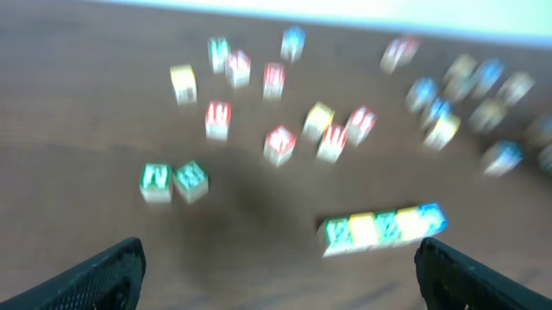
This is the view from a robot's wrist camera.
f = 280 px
How far must the end effector move forward until its tips are level with the yellow block at (360,220)?
A: 0.185 m
B: 0.085 m
A

Is the gripper more to the left than the yellow block at (360,220) is?
A: No
B: Yes
B

I need to line up with the green cube at (156,185). How far sideways?
A: left 0.132 m
B: right 0.132 m
A

